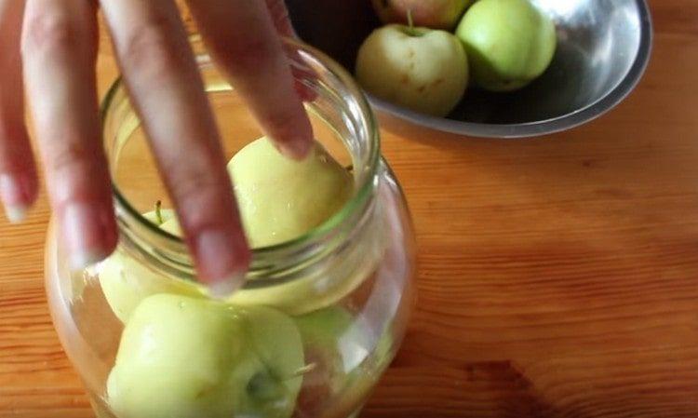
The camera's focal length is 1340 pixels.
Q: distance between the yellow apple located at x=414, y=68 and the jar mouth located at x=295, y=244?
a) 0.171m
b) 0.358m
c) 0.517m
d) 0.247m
d) 0.247m
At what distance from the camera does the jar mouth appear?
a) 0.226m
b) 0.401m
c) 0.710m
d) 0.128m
b) 0.401m
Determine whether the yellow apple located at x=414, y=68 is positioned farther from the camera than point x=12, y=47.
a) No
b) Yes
b) Yes
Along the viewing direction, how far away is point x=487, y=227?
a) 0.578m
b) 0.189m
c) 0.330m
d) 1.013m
a) 0.578m
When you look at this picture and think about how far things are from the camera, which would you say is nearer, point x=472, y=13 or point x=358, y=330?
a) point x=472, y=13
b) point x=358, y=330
b) point x=358, y=330
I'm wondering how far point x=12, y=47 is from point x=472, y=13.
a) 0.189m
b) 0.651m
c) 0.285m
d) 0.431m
c) 0.285m
